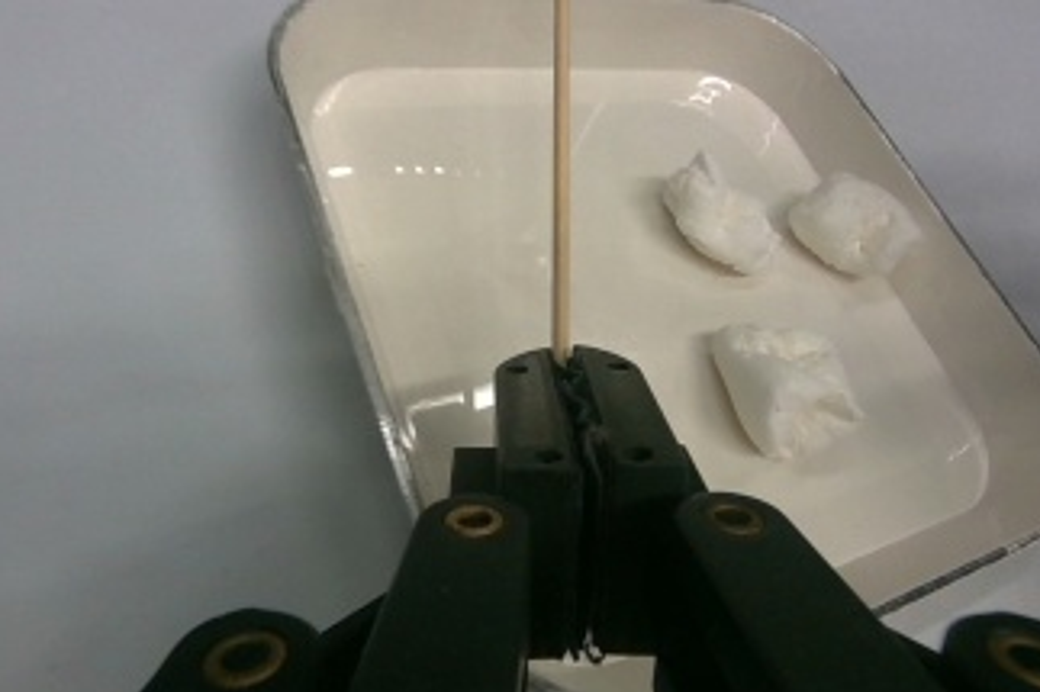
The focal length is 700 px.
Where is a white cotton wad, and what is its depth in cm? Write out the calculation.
Pixel: (777, 365)
Opposite edges: (763, 329), (814, 447)
Size in the image = √((814 - 763)² + (447 - 329)²) = 129 px
Physical size ≈ 2.6 cm
Distance from the camera = focal length · physical size / size in the image = 700 · 2.6 / 129 = 14.1 cm
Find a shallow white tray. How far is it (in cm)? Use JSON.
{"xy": [413, 78], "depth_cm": 16.4}
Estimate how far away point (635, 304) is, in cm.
15.2
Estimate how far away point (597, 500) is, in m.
0.08
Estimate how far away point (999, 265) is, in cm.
20.2
